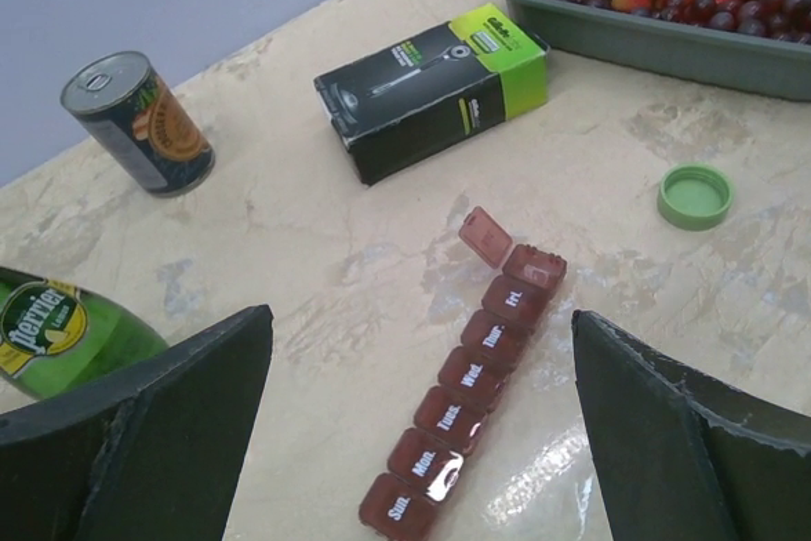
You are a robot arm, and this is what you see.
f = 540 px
To reach the green lid located at column 694, row 189 starting at the maroon lid located at column 393, row 507, which would be the wrong way to move in the image, left or right?

left

If the green lid located at column 694, row 189 were knocked straight sideways toward the farther of the photo's left and right edges, which edge would it head for, right or left?

left

